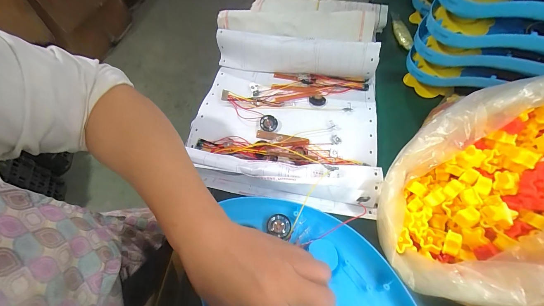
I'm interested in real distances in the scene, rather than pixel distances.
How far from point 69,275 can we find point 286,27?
0.485 m

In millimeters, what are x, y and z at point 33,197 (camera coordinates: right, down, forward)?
(-181, 33, 184)

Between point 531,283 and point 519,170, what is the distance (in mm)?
122

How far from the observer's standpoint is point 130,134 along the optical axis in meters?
0.250

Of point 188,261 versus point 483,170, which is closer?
point 188,261

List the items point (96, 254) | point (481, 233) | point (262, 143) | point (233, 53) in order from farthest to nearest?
point (233, 53) → point (262, 143) → point (481, 233) → point (96, 254)

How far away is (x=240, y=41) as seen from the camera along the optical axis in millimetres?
456

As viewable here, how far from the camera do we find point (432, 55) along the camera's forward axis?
34.4 centimetres

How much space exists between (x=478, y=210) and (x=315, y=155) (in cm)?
19.1

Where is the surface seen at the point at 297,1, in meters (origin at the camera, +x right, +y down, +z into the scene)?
(0.066, -0.394, 0.632)

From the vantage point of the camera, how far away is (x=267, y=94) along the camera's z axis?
1.392ft

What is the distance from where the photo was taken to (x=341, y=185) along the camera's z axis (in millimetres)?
299

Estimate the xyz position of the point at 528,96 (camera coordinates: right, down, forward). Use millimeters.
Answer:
(251, -56, 239)

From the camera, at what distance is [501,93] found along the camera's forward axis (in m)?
0.248

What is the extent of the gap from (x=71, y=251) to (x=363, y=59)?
424mm

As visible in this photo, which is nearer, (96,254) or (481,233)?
(96,254)

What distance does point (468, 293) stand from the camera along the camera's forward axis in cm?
20.2

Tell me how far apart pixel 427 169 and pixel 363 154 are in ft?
0.275

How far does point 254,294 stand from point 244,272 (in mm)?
17

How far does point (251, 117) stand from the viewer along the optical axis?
39.4 cm

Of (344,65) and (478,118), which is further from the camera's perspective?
(344,65)

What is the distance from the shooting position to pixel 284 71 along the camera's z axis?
47.3 cm

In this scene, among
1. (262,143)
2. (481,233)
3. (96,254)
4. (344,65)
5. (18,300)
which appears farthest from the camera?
(344,65)
